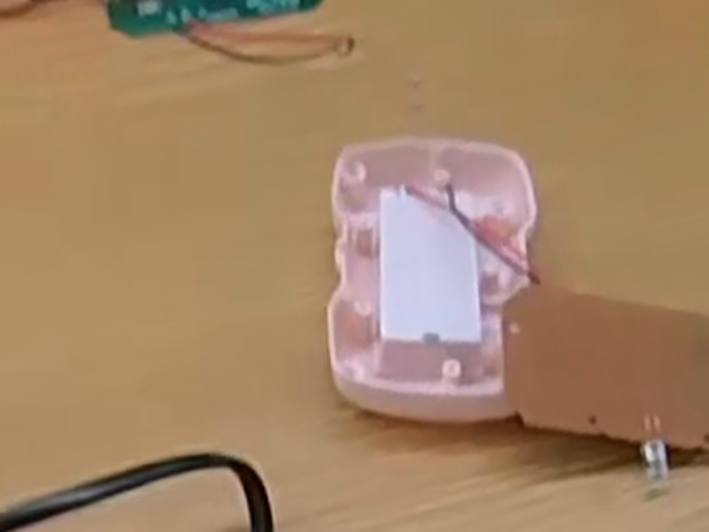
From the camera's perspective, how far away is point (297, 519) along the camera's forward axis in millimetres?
299

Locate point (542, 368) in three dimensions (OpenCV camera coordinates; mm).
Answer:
(45, 24, 308)

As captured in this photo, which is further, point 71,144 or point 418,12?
point 418,12

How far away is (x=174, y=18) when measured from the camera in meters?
0.428

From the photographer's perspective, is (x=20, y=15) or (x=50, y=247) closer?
(x=50, y=247)

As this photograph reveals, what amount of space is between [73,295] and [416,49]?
0.144m

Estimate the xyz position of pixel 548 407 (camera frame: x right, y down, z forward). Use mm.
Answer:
(46, 33, 305)

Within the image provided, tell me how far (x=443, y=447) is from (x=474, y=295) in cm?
4.0

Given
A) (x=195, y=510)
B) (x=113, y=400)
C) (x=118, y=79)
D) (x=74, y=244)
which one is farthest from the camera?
(x=118, y=79)

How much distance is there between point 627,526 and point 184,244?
0.146 metres

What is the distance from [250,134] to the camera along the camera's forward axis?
392 mm

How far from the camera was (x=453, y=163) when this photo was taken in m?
0.365

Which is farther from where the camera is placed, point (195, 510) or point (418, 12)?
point (418, 12)

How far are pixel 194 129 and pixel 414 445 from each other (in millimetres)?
133

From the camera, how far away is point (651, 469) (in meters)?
0.308

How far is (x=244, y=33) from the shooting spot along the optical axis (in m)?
0.422

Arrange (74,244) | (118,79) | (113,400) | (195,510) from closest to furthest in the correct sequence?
(195,510) → (113,400) → (74,244) → (118,79)

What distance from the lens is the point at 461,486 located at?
0.307 m

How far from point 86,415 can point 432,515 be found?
9.4 centimetres

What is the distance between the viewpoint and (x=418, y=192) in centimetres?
35.0

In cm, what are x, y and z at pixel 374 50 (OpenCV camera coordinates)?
(0.7, -7.0, 42.1)

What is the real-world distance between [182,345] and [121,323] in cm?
1.9

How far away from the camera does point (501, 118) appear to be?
415 mm
